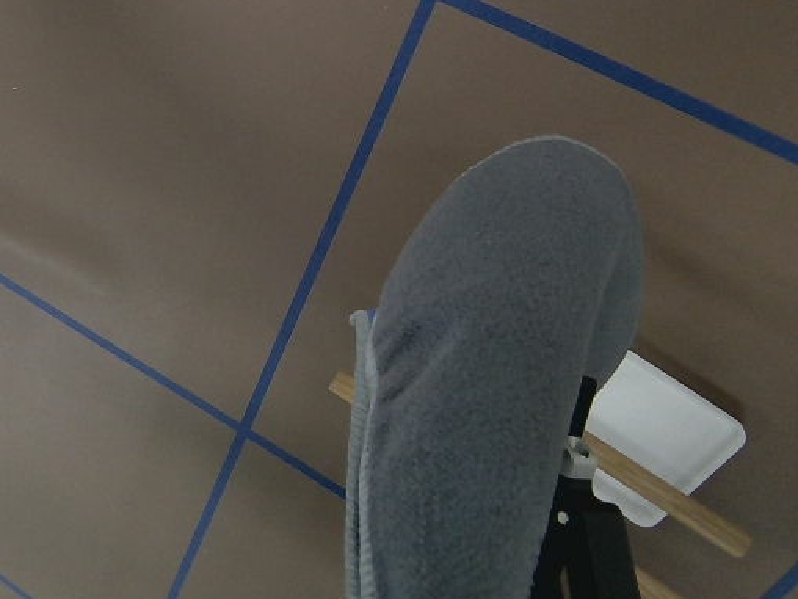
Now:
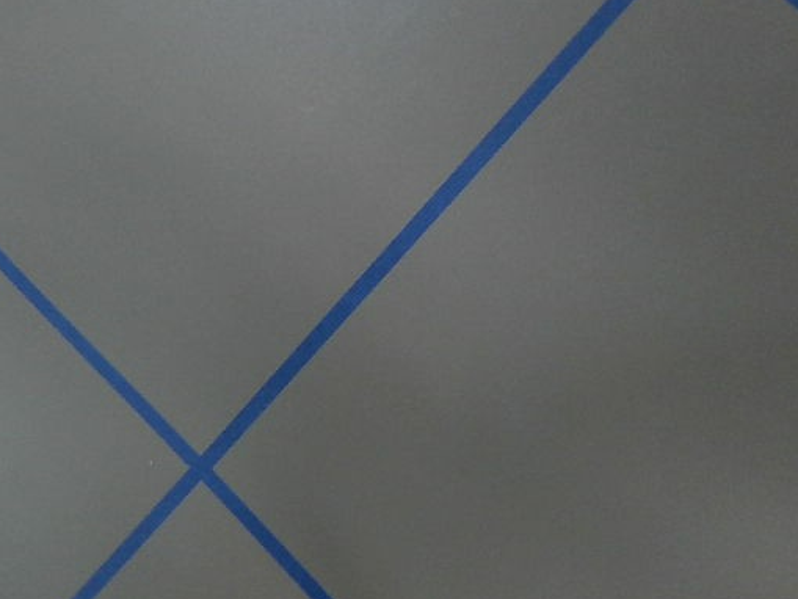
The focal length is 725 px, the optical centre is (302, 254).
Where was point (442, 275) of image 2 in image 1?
out of view
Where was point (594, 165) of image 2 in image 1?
out of view
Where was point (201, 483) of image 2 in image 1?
[437, 4]
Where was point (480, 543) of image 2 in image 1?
out of view
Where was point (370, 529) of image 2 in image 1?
out of view
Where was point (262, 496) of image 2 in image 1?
out of view
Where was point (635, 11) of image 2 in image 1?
out of view
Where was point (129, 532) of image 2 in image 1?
[384, 80]
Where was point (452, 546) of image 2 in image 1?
out of view
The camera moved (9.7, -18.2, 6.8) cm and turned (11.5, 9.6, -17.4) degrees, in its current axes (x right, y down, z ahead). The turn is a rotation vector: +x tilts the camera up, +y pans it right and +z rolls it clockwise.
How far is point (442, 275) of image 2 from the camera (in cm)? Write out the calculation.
Match in image 1: out of view, so can't triangulate
Depth by eye ≈ 39.1 cm
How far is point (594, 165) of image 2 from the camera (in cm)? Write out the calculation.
Match in image 1: out of view, so can't triangulate
Depth by eye ≈ 36.8 cm
